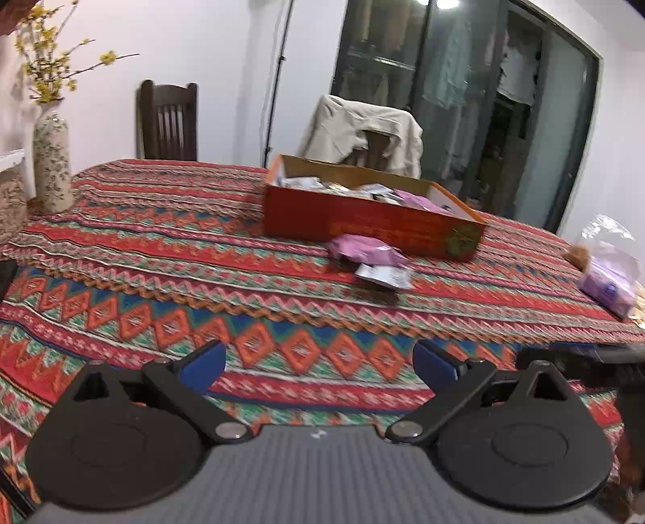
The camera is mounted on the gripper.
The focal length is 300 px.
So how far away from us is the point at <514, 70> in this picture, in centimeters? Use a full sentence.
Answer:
Looking through the camera, the point at <514, 70> is about 200.6 centimeters away.
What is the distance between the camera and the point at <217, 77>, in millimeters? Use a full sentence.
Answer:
The camera is separated from the point at <217, 77> by 1228 millimeters.
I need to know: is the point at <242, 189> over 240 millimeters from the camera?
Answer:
Yes.
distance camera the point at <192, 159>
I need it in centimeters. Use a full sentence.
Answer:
From the viewpoint of this photo, the point at <192, 159> is 108.0 centimeters away.
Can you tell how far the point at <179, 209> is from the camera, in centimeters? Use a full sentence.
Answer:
Looking through the camera, the point at <179, 209> is about 41.8 centimeters away.
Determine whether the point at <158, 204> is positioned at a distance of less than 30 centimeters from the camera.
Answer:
No.
